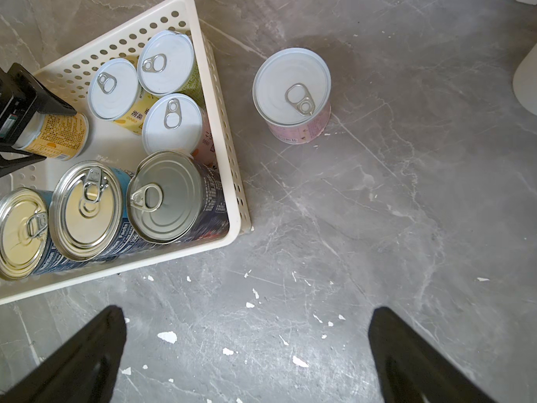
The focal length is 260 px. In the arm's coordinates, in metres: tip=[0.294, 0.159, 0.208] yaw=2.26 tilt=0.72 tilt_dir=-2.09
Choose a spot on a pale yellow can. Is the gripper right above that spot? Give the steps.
Pale yellow can: pixel (60, 134)
Spot straight below the gripper: (297, 259)
Offset right in the image: about -0.302 m
Offset up in the image: about 0.145 m
Image right, in the arm's axes = (cos(yaw), sin(yaw)) = (cos(2.26), sin(2.26)) = (-0.636, 0.772)
Image up, in the arm's axes = (-sin(yaw), cos(yaw)) = (-0.772, -0.636)
Move = offset right * image right + offset up * image up = -0.302 * (-0.636, 0.772) + 0.145 * (-0.772, -0.636) = (0.080, -0.325) m
New position = tip + move = (0.294, 0.159) + (0.080, -0.325) = (0.374, -0.166) m
Length of the move = sqrt(0.080^2 + (-0.325)^2) = 0.335 m
Lined up (within 0.02 m)? 0.335 >= 0.02, so no
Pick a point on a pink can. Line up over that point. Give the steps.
Pink can: pixel (293, 96)
Spot straight below the gripper: (297, 259)
Offset right in the image: about 0.009 m
Offset up in the image: about 0.147 m
Image right, in the arm's axes = (cos(yaw), sin(yaw)) = (cos(2.26), sin(2.26)) = (-0.636, 0.772)
Image up, in the arm's axes = (-sin(yaw), cos(yaw)) = (-0.772, -0.636)
Move = offset right * image right + offset up * image up = 0.009 * (-0.636, 0.772) + 0.147 * (-0.772, -0.636) = (-0.119, -0.087) m
New position = tip + move = (0.294, 0.159) + (-0.119, -0.087) = (0.175, 0.072) m
Length of the move = sqrt((-0.119)^2 + (-0.087)^2) = 0.147 m
Lined up already (within 0.02 m)? 0.147 >= 0.02, so no
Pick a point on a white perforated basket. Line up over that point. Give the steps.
White perforated basket: pixel (107, 146)
Spot straight below the gripper: (297, 259)
Offset right in the image: about -0.271 m
Offset up in the image: about 0.140 m
Image right, in the arm's axes = (cos(yaw), sin(yaw)) = (cos(2.26), sin(2.26)) = (-0.636, 0.772)
Image up, in the arm's axes = (-sin(yaw), cos(yaw)) = (-0.772, -0.636)
Move = offset right * image right + offset up * image up = -0.271 * (-0.636, 0.772) + 0.140 * (-0.772, -0.636) = (0.064, -0.298) m
New position = tip + move = (0.294, 0.159) + (0.064, -0.298) = (0.358, -0.139) m
Length of the move = sqrt(0.064^2 + (-0.298)^2) = 0.305 m
Lined up already (within 0.02 m)? 0.305 >= 0.02, so no
